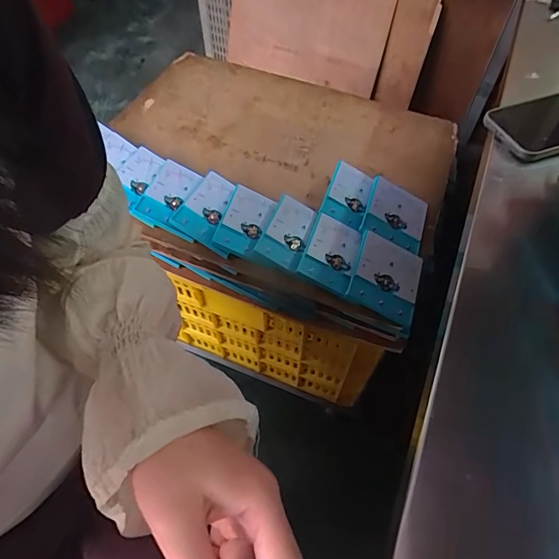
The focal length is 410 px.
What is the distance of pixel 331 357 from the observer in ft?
2.639

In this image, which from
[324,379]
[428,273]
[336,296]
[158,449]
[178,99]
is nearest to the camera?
[158,449]

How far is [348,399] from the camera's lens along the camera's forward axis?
0.930m

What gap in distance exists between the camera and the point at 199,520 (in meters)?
0.201

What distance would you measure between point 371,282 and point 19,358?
411 mm

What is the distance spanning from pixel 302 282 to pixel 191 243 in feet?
0.576

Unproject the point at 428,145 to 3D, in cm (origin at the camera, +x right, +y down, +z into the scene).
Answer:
(28.8, -26.0, 80.4)

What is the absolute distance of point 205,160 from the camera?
754 mm

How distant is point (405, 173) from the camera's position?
33.34 inches

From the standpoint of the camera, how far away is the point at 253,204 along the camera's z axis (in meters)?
0.613

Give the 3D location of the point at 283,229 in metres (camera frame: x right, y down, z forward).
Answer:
(0.006, -0.071, 0.590)

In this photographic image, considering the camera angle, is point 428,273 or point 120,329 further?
point 428,273

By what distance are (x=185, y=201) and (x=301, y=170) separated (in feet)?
0.701

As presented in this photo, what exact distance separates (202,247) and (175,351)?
0.347m

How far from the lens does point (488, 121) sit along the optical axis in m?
0.438

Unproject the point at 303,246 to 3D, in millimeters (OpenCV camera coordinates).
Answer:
(34, -47, 594)

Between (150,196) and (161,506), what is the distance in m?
0.491

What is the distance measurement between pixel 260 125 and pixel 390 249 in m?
0.365

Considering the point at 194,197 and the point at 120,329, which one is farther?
the point at 194,197

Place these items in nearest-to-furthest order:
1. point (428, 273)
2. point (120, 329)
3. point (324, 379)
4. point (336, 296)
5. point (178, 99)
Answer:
point (120, 329), point (336, 296), point (428, 273), point (178, 99), point (324, 379)

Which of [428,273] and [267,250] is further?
[428,273]

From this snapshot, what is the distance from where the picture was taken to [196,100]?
31.62 inches

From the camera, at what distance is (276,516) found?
0.683 ft
